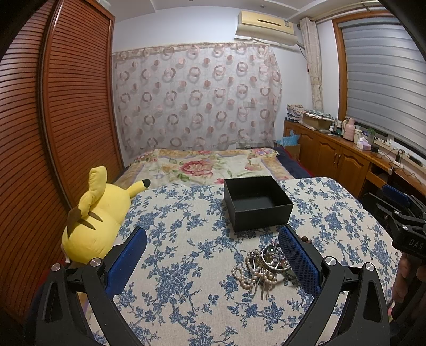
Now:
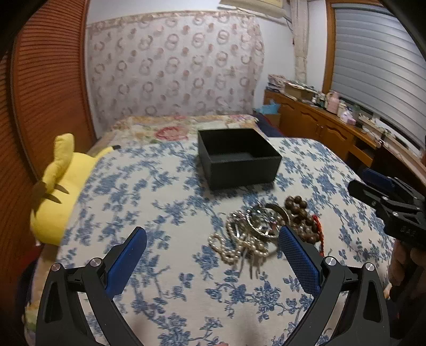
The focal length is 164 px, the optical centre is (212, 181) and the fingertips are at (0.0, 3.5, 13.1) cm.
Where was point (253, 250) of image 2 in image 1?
[264, 279]
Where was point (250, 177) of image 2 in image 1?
[267, 221]
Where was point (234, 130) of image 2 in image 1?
[254, 178]
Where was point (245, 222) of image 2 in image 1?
[260, 258]
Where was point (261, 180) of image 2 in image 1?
[276, 222]
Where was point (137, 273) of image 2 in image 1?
[175, 294]
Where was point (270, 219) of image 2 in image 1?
[280, 256]
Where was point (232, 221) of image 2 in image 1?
[251, 257]
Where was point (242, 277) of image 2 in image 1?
[255, 299]
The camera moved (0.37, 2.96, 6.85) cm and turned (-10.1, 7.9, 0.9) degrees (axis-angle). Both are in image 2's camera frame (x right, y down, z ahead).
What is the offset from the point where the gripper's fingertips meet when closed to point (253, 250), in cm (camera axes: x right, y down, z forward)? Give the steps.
Same point in image 1: (264, 279)
Lens distortion: too large to triangulate
Depth ≈ 17.6 cm
Right of the camera ≈ 4.7 cm
Down from the camera ≈ 8.1 cm
Offset = (right, down, depth) - fingertips = (4.7, 8.1, 17.6) - (0.0, 3.5, 13.1) = (4.7, 4.6, 4.5) cm
Between the fingers? no
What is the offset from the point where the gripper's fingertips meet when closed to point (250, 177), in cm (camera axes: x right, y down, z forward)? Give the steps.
Same point in image 1: (267, 221)
Lens distortion: too large to triangulate
Depth ≈ 27.5 cm
Right of the camera = (x - centre x) * depth / focal length = (250 - 212) * 27.5 / 164 = 6.4 cm
Down from the camera = (y - centre y) * depth / focal length = (177 - 181) * 27.5 / 164 = -0.7 cm
Offset = (right, down, depth) - fingertips = (6.4, -0.7, 27.5) - (0.0, 3.5, 13.1) = (6.4, -4.2, 14.4) cm
Between the fingers? no
